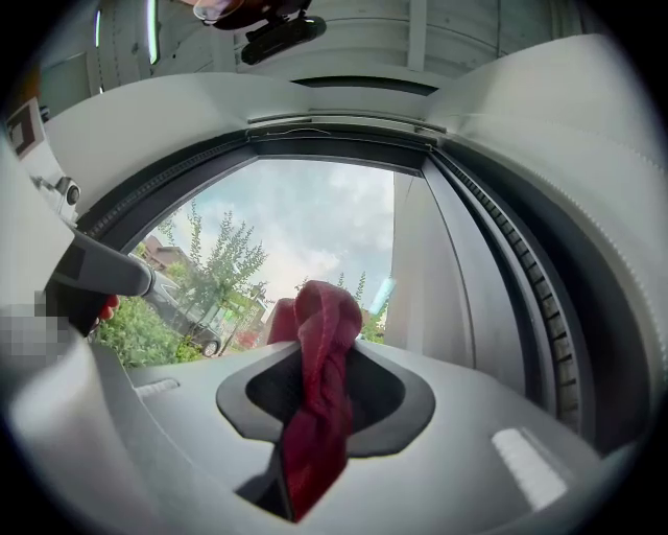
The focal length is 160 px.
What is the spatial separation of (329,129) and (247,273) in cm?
300.5

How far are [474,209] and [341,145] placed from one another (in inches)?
17.60

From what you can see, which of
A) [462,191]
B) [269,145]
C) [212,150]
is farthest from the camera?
[269,145]

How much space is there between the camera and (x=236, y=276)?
9.186 feet

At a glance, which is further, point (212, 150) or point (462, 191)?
point (212, 150)

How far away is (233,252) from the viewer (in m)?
2.75

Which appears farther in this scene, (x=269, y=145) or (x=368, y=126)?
(x=269, y=145)

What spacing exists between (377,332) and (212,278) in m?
3.05

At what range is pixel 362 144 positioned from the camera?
1.362 ft

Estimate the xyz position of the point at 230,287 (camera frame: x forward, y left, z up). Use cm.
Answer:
(278.8, 205.0, -46.4)

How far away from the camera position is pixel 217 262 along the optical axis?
2.62 metres

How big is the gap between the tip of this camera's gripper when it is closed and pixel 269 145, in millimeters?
672

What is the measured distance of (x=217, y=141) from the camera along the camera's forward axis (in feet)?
1.25

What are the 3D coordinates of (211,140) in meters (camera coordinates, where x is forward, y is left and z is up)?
(0.364, 0.408, 0.413)

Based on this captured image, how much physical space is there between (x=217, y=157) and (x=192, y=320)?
3.69 meters

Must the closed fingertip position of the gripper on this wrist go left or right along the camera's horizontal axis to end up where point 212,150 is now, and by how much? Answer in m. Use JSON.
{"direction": "left", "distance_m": 0.378}

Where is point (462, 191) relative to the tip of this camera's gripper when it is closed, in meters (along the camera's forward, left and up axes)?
(0.085, -0.207, 0.166)

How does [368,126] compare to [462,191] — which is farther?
[368,126]

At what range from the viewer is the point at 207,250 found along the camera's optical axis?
7.819ft

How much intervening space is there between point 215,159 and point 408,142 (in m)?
0.60

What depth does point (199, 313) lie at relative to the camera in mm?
2624

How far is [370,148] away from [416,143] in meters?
0.14

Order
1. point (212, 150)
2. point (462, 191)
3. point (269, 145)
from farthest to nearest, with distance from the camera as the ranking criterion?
1. point (269, 145)
2. point (212, 150)
3. point (462, 191)

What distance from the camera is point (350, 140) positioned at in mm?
411

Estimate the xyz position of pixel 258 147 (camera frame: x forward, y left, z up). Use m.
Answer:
(0.506, 0.298, 0.461)

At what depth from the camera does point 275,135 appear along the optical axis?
0.44 m
